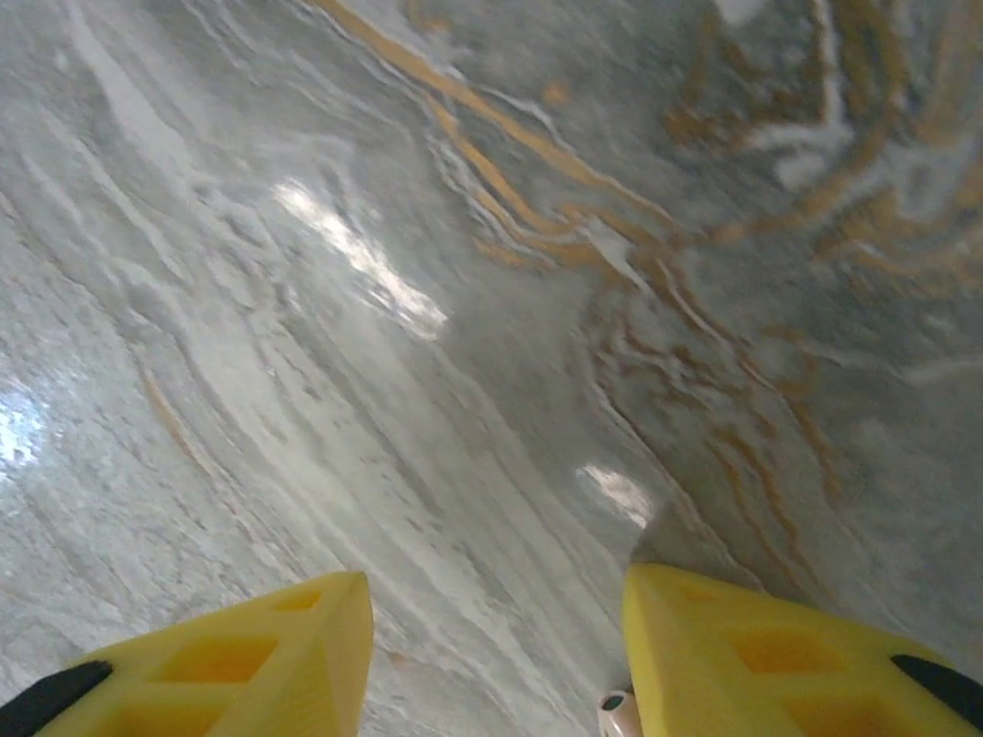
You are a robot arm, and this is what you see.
Calculate the end-effector-frame translation, excluding approach, that aligns the gripper with the likely earbud seen at x=618, y=710. [millimeters] Roughly is fine. Answer in a sentence.

Adjust 21 millimeters to the right and 27 millimeters down.

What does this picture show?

It shows a shiny marble-like surface seen from above, with two yellow gripper fingers at the bottom and a small pale object partly hidden by the right one.

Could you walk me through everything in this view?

A polished stone surface, mostly grey-green with pale streaks and rusty orange veins, fills most of the view. Two yellow gripper fingers with black parts reach in from the bottom corners, and a small pale object with a dark oval spot peeks out beside the right one. Bright reflections of light shine on the stone.

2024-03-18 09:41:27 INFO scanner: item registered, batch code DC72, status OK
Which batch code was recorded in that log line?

The batch code recorded was DC72.

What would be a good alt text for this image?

Yellow gripper fingers over a glossy, veined grey-green stone surface.

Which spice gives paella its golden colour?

Saffron

